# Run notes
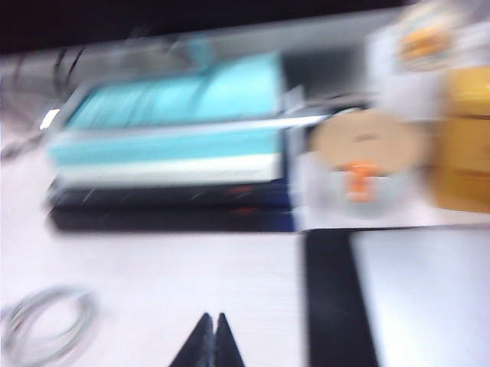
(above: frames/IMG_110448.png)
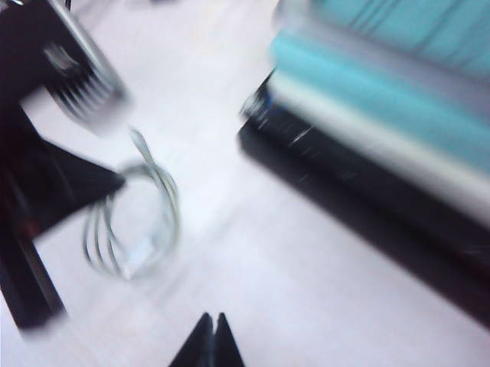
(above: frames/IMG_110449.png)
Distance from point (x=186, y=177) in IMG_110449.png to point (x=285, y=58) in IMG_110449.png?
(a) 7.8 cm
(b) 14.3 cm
(b)
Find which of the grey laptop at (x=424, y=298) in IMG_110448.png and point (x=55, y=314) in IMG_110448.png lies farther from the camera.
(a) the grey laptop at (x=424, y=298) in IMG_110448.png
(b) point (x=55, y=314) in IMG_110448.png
(b)
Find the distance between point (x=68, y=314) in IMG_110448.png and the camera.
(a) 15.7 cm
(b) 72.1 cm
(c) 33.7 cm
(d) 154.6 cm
(c)
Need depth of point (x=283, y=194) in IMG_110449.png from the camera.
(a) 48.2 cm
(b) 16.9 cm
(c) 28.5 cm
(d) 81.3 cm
(c)
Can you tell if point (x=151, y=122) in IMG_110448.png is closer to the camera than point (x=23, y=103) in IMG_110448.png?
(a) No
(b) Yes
(b)
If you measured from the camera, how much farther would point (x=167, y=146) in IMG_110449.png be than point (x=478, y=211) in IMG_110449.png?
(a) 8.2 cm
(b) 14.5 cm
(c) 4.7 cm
(b)
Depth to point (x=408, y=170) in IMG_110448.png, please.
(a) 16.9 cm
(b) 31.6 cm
(b)
